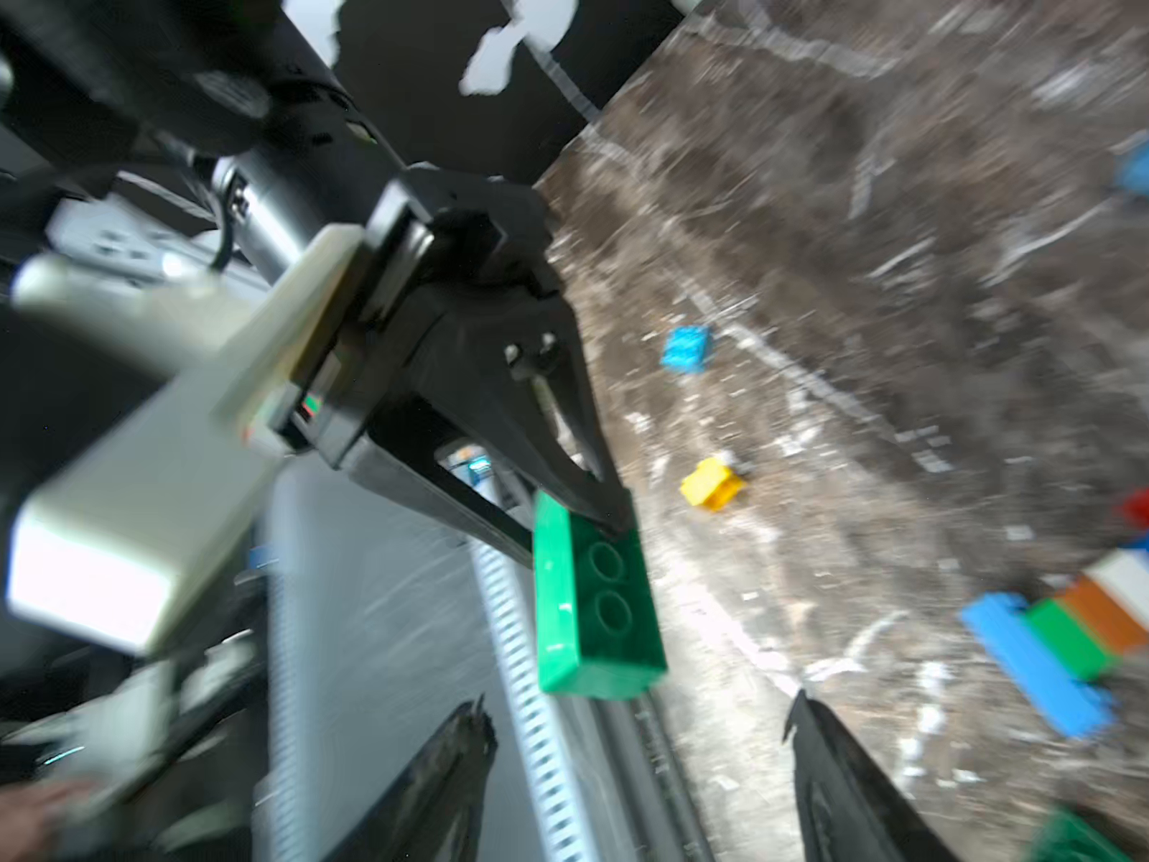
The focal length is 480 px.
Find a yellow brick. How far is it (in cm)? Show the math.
Pixel: (709, 489)
Endpoints: (692, 504), (729, 467)
Span in pixels = √((729 − 692)² + (504 − 467)²) = 52 px
Physical span ≈ 3.7 cm
Depth = focal length × physical span / span in pixels = 480 × 3.7 / 52 = 34.2 cm
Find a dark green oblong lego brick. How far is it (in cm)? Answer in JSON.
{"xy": [1083, 656], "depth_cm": 23.1}
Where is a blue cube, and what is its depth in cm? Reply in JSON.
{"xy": [686, 351], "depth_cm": 41.3}
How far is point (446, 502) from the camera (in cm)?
15.5
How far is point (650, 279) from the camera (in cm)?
48.6
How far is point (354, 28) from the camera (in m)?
0.502
